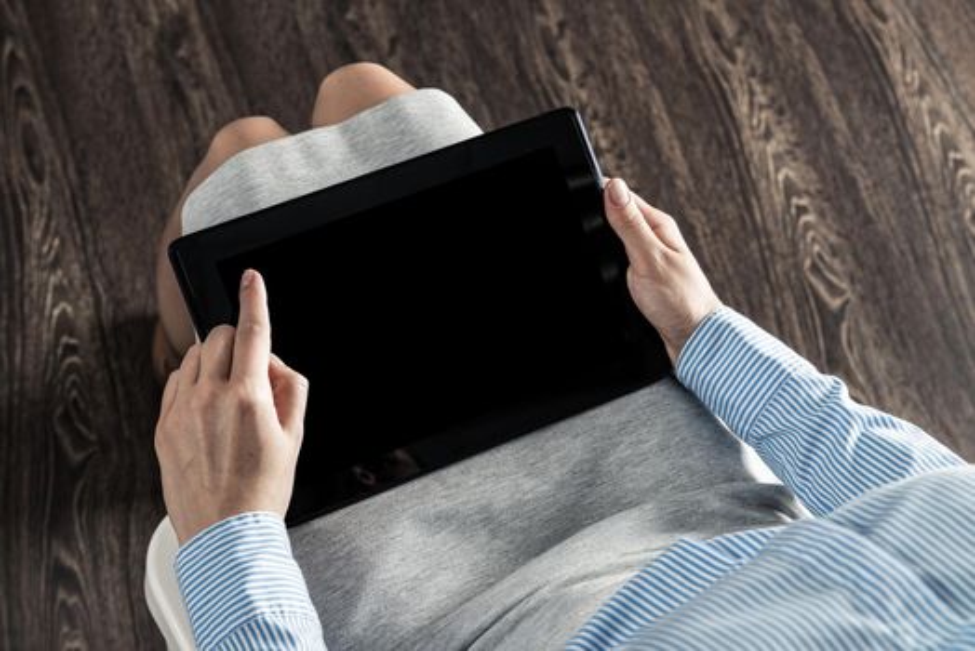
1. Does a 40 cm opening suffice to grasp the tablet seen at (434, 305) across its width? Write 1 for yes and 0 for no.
1
